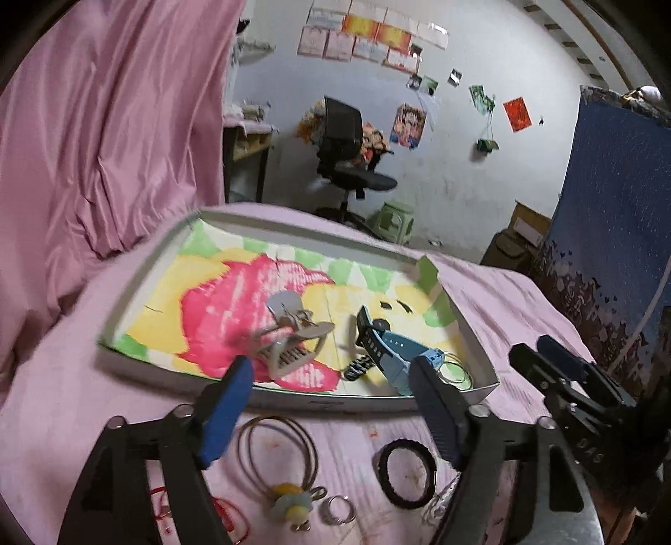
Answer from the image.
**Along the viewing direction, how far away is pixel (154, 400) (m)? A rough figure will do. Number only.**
0.13

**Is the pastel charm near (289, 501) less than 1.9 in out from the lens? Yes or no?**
No.

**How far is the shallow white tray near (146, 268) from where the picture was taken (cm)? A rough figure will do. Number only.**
20

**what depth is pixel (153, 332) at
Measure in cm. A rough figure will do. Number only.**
18

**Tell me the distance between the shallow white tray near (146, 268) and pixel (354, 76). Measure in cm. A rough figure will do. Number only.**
208

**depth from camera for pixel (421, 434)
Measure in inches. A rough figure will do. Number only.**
7

